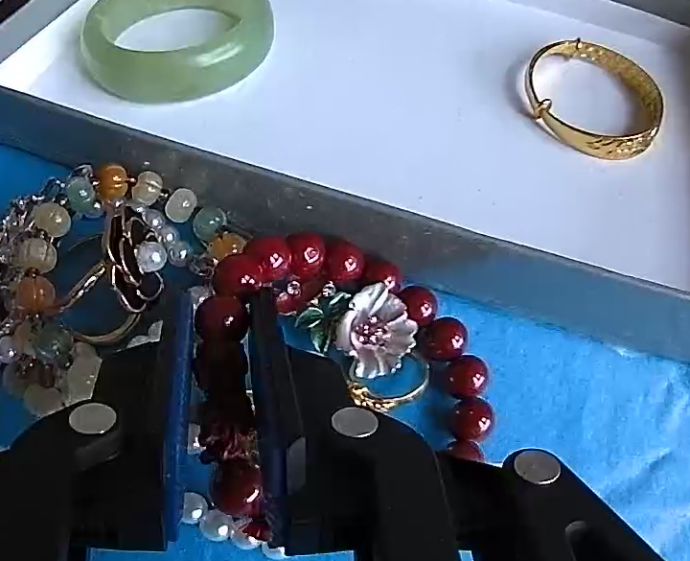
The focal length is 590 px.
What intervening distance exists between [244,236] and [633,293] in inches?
4.20

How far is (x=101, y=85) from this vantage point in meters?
0.204

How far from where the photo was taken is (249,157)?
0.617 ft

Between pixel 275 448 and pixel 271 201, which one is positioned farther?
pixel 271 201

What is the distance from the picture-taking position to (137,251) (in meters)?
0.139

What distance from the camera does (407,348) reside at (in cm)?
14.5

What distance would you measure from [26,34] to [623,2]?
26.4 centimetres

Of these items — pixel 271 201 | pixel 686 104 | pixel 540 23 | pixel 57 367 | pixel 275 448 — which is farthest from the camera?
pixel 540 23

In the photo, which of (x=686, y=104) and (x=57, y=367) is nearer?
(x=57, y=367)

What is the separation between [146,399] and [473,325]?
0.104 m

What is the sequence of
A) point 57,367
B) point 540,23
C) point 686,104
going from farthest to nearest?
point 540,23 > point 686,104 > point 57,367

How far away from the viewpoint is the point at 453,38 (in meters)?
0.229

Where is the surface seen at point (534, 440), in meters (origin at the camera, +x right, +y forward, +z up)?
(0.050, 0.146, -0.043)

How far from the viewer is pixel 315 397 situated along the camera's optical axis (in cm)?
8.6

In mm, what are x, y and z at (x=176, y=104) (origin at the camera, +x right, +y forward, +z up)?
(-60, 200, 63)

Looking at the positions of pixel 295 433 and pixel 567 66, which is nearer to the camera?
pixel 295 433

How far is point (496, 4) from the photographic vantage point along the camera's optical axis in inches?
9.71

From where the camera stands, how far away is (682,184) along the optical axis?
7.53 inches

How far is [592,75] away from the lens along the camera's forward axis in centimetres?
22.2

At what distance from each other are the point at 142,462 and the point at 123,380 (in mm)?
19

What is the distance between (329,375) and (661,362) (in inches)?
4.68

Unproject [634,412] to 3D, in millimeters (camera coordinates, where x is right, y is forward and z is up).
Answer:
(82, 150, -40)

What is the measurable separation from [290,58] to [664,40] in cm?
17.8
